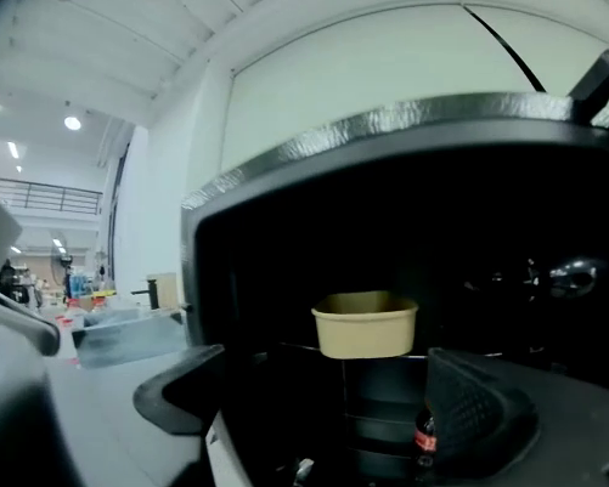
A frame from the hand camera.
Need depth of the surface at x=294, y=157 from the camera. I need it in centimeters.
10.8
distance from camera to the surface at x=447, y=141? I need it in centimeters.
6.6
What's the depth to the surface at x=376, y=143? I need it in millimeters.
83
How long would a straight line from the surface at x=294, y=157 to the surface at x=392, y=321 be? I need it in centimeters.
15.2
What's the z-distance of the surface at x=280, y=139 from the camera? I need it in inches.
34.6
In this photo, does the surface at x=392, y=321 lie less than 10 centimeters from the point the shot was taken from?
nope
